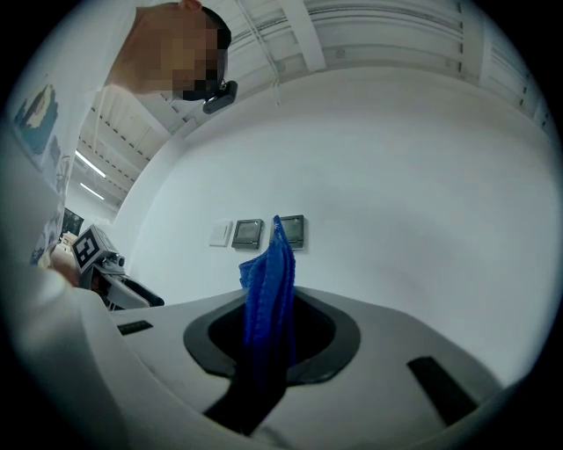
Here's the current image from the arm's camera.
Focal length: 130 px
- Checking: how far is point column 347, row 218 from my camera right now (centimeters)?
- Maybe 28.4 centimeters.
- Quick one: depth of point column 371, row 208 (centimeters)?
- About 26.9 centimeters from the camera.
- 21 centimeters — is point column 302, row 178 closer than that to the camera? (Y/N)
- N
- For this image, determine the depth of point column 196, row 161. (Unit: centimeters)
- The depth is 85.9 centimeters.
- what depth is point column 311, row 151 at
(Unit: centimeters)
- Its depth is about 43.7 centimeters.
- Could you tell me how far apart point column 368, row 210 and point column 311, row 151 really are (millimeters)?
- approx 296 millimeters
